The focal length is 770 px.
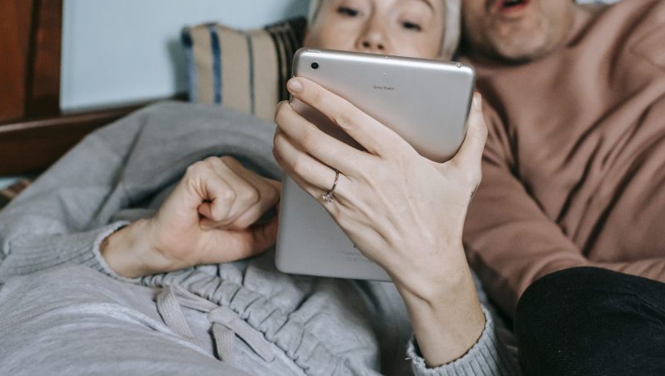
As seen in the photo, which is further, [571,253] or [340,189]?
[571,253]

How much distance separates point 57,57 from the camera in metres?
1.36

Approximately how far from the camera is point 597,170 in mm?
1318

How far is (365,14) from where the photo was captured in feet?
4.26

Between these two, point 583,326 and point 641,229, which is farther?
point 641,229

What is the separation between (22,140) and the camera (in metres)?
1.38

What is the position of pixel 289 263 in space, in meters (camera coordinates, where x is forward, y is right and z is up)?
(0.96, -0.05, -0.09)

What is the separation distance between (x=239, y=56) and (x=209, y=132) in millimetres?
326

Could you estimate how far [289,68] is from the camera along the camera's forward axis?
150 cm

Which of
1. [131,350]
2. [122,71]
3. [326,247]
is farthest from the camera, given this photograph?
[122,71]

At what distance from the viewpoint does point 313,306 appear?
1.01m

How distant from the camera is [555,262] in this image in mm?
1164

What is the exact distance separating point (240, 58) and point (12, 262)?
1.99 feet

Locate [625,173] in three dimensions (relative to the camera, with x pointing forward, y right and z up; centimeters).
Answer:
(132, 50, 3)

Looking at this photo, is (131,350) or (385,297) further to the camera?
(385,297)

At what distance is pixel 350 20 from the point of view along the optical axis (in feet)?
4.26

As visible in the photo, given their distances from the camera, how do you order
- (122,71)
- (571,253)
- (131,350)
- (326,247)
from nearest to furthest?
(131,350), (326,247), (571,253), (122,71)

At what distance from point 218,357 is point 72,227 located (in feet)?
1.37

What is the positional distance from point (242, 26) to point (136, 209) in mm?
581

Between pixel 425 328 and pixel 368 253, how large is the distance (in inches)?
4.6

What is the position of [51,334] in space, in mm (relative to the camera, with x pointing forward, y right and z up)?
(770, -280, -146)

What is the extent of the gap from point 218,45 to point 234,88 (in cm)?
9

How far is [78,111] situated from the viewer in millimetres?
1447
